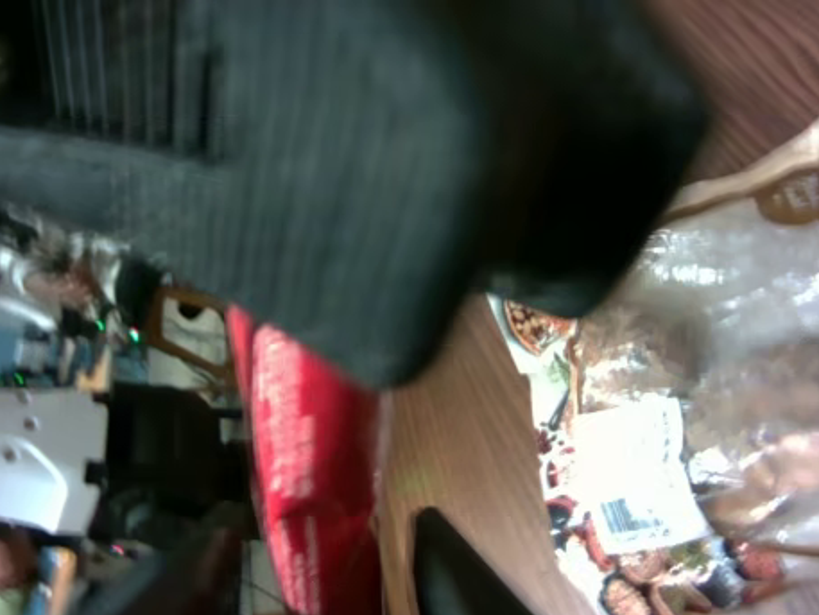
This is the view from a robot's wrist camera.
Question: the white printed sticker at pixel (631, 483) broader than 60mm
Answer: no

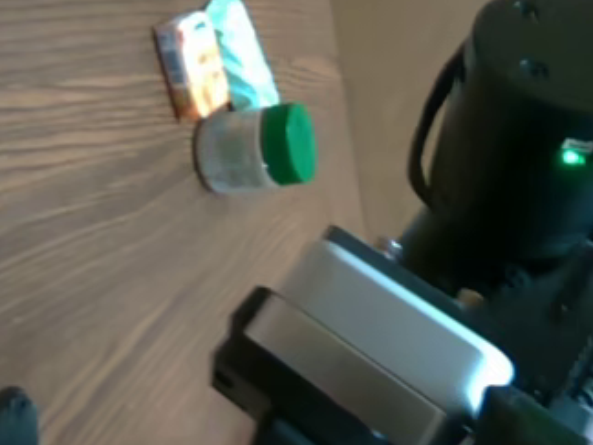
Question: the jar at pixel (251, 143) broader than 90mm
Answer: no

